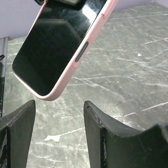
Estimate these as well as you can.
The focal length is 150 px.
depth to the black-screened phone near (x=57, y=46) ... 13.6 cm.
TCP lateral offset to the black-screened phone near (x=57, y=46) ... 0.1 cm to the left.
